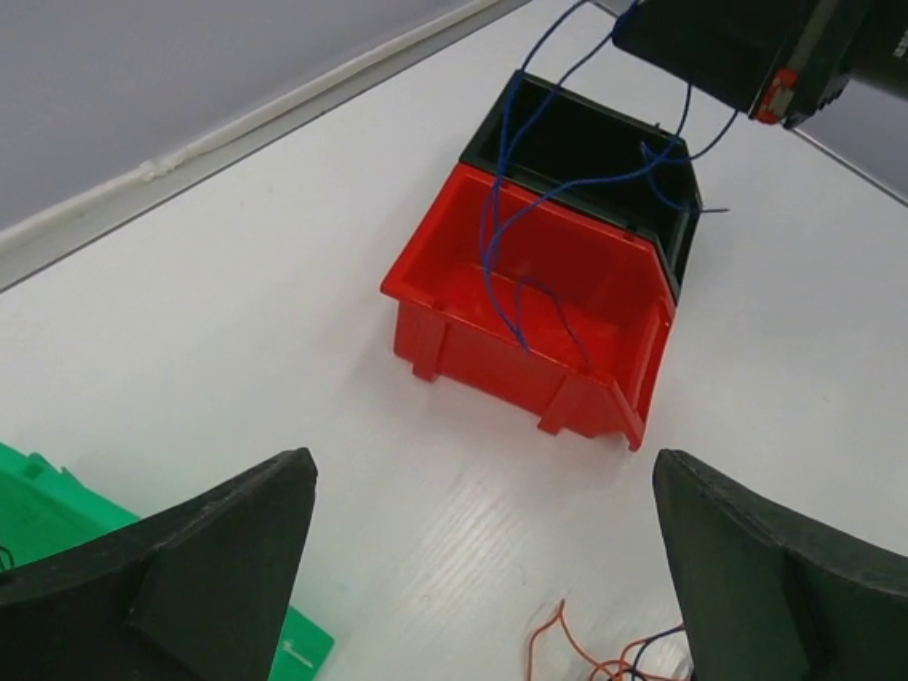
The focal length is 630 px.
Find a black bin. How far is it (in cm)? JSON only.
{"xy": [579, 139], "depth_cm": 48.8}
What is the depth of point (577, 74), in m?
0.611
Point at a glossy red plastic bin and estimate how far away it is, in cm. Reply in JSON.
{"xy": [590, 390], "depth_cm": 35.8}
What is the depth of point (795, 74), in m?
0.230
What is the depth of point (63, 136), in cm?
39.8
